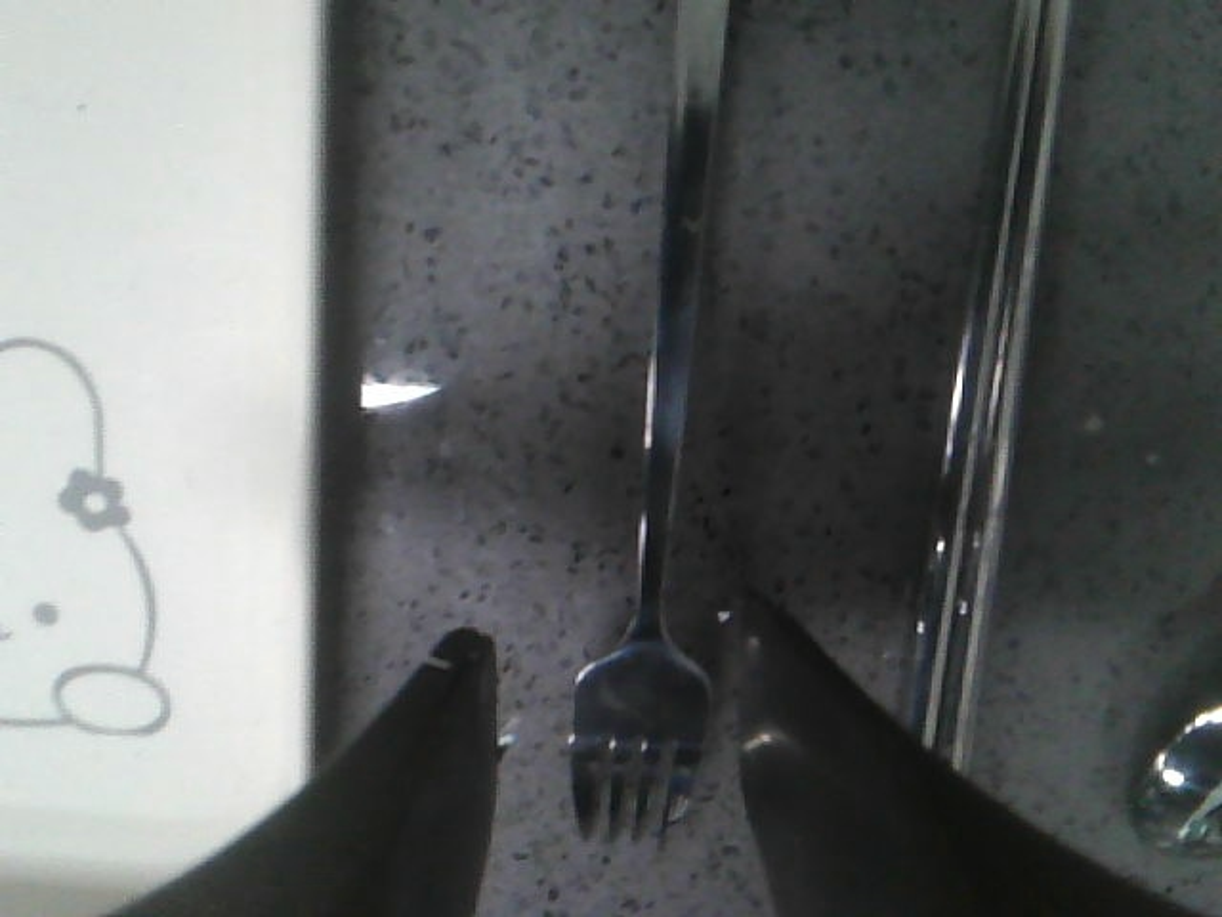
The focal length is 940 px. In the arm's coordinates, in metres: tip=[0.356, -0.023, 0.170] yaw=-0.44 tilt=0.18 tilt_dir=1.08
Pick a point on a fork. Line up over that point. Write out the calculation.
Fork: at (642, 696)
Where the gripper would land: (622, 557)
Offset right in the picture ≈ 0.003 m
Offset up in the picture ≈ -0.024 m
Picture right, in the arm's axes = (cos(yaw), sin(yaw)) = (cos(-0.44), sin(-0.44)) = (0.905, -0.426)
Picture up, in the arm's axes = (-sin(yaw), cos(yaw)) = (0.426, 0.905)
Move = offset right * picture right + offset up * picture up = 0.003 * (0.905, -0.426) + (-0.024) * (0.426, 0.905) = (-0.008, -0.023) m
Goal = tip + move = (0.356, -0.023) + (-0.008, -0.023) = (0.348, -0.046) m
Length of the move = sqrt((-0.008)^2 + (-0.023)^2) = 0.024 m
Lined up before moving (within 0.02 m)? 0.024 >= 0.02, so no
